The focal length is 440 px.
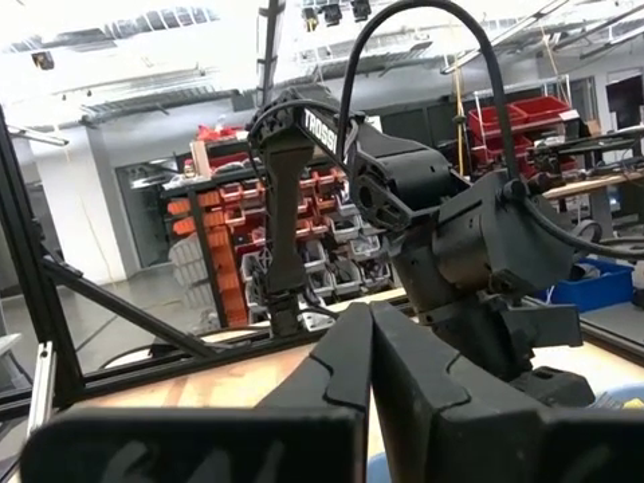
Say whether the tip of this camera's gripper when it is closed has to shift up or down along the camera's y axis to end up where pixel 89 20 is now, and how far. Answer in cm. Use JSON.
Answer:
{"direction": "up", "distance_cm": 171.9}

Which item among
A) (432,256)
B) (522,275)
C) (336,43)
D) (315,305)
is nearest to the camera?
(522,275)

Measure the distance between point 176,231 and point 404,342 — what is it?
8.485 ft

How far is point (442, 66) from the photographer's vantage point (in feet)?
15.333

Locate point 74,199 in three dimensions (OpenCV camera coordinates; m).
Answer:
(-2.655, -0.453, 4.650)

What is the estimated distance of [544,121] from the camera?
3.791 metres

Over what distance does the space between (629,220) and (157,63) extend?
4.185 metres

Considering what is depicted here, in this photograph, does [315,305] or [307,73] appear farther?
[307,73]

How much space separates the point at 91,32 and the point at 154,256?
2325mm

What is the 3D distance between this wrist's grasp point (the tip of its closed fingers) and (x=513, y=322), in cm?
26.1

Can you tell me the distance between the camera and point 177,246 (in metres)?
2.502

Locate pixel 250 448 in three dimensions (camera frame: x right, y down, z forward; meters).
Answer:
(-0.006, 0.017, 0.035)

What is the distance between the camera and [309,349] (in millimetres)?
695

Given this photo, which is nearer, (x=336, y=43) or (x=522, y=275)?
(x=522, y=275)

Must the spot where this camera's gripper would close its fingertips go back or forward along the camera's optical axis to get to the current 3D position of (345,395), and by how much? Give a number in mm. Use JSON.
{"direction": "back", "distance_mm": 48}

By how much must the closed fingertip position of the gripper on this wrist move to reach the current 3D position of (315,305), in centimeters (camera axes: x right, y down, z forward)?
(-2.1, 9.2, 65.3)

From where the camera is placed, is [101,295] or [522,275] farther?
[101,295]

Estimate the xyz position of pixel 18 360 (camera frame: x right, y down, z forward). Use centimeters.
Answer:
(-122.4, 47.8, 173.9)

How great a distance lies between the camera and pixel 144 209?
480.7 centimetres

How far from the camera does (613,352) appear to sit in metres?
0.494

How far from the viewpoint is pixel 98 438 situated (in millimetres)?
34

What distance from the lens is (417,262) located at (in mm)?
325

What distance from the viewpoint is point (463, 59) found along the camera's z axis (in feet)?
15.005

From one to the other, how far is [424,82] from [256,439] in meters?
5.066

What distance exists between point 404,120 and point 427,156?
3.868 m

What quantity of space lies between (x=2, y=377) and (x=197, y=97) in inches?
144.38

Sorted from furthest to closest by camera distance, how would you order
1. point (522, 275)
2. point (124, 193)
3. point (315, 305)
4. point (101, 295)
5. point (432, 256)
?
point (124, 193)
point (315, 305)
point (101, 295)
point (432, 256)
point (522, 275)
